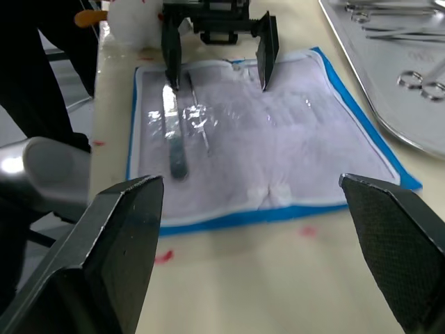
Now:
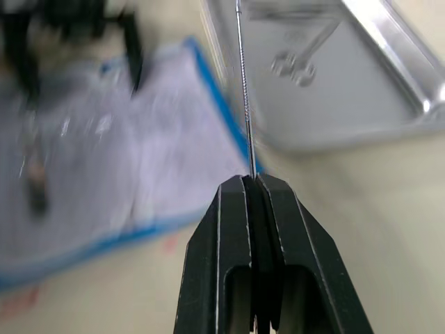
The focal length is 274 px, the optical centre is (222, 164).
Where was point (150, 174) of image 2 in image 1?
[286, 160]
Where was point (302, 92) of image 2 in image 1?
[433, 107]
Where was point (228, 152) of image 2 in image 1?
[366, 149]
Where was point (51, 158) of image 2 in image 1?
[189, 134]
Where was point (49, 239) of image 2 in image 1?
[186, 205]
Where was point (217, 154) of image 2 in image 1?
[355, 150]
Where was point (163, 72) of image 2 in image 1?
[292, 73]
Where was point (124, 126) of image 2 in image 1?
[257, 114]
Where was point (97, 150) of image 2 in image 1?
[232, 132]
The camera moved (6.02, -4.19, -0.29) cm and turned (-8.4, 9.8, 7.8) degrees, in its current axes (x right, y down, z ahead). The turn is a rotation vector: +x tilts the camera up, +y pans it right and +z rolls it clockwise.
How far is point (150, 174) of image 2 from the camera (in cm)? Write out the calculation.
Match in image 1: (286, 160)
Lens distortion: small
Corrected for the turn = (286, 160) rotated by (8.4, -9.8, -7.8) degrees = (235, 115)
Parallax in x = 235 - 150 = 85 px
Pixels from centre = 235 - 222 = 13 px
Depth = (focal length · move right - pixels from centre · move ahead) / parallax = (274 · 6.02 - 13 · (-0.29)) / 85 = (1649.48 - (-3.77)) / 85 = 1653.25 / 85 = 19.4 cm
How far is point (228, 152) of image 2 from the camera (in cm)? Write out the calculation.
Match in image 1: (366, 149)
Lens distortion: small
Corrected for the turn = (366, 149) rotated by (8.4, -9.8, -7.8) degrees = (307, 95)
Parallax in x = 307 - 228 = 79 px
Pixels from centre = 307 - 222 = 85 px
Depth = (focal length · move right - pixels from centre · move ahead) / parallax = (274 · 6.02 - 85 · (-0.29)) / 79 = (1649.48 - (-24.65)) / 79 = 1674.13 / 79 = 21.2 cm
